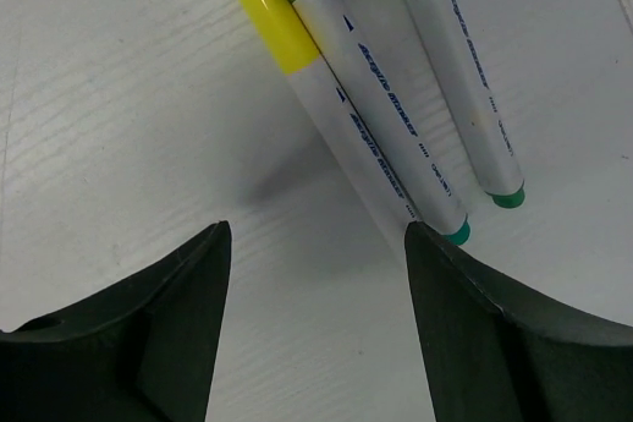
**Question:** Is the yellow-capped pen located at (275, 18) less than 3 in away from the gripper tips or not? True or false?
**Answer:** True

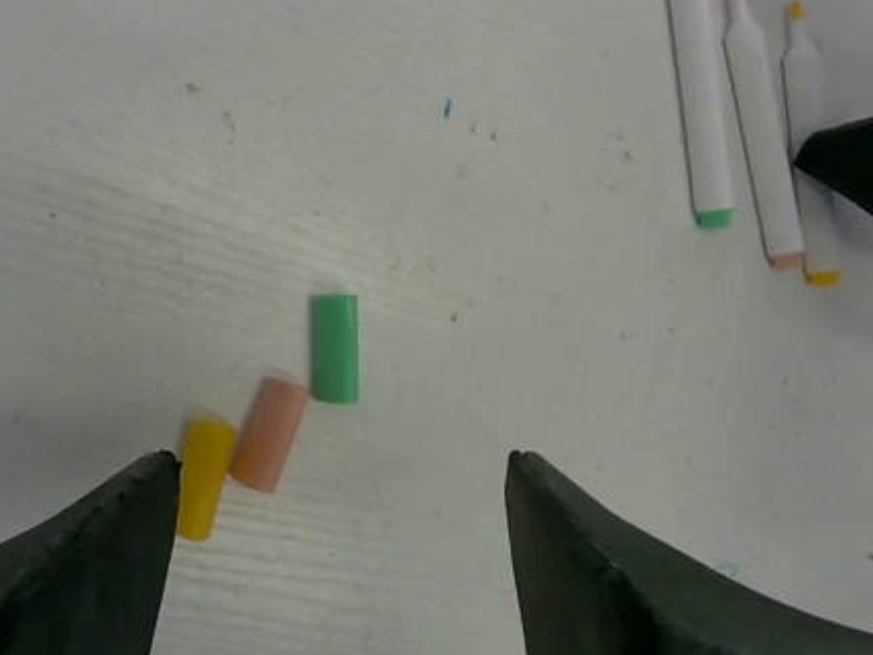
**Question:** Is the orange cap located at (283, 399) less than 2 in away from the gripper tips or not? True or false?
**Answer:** False

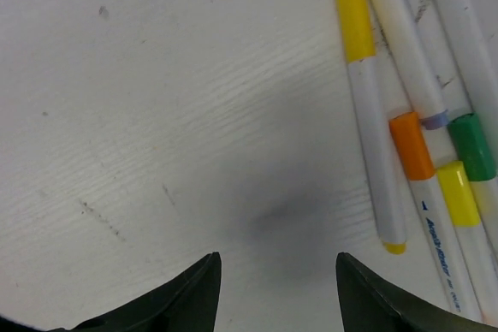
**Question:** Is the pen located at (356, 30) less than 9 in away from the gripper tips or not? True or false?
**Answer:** True

